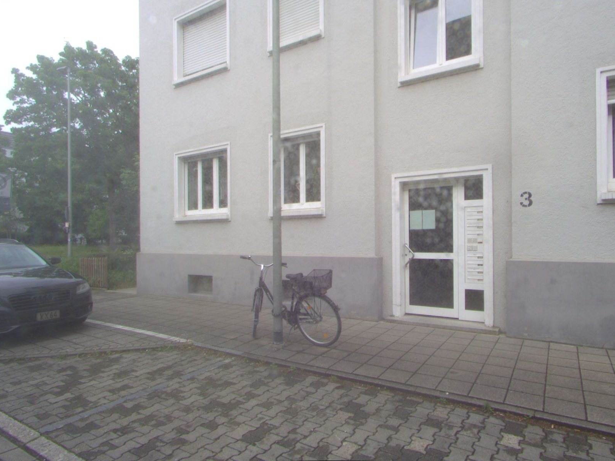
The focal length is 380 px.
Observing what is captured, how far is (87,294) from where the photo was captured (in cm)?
613

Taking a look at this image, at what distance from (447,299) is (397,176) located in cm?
205

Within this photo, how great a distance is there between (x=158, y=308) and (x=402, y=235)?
5.01 m

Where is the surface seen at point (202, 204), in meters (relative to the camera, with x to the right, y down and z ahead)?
(-2.44, -0.59, 9.02)

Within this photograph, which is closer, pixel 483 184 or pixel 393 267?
pixel 483 184

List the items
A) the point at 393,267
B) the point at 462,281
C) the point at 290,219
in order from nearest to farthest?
the point at 462,281
the point at 393,267
the point at 290,219

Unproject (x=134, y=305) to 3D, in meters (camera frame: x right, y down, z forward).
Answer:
(-3.57, 1.51, 8.03)

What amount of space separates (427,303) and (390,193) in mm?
1827

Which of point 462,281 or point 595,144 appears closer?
point 595,144

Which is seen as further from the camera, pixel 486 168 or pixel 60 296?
pixel 60 296

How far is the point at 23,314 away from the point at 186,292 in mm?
3607

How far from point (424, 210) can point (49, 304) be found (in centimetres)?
577

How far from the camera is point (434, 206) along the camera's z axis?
5.96m

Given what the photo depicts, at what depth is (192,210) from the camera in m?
9.20

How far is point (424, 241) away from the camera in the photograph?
6.03 m

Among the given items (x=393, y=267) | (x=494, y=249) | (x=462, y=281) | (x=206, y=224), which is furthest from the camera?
(x=206, y=224)

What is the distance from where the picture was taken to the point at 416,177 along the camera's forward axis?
5.96m

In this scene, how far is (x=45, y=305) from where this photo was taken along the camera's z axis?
18.3 feet

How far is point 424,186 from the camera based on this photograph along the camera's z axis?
608 centimetres

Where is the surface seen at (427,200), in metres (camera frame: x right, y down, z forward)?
(1.96, -0.47, 6.06)

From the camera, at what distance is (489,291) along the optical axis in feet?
17.3

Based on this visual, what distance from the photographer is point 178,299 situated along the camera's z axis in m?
8.70

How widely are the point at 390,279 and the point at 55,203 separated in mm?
40463
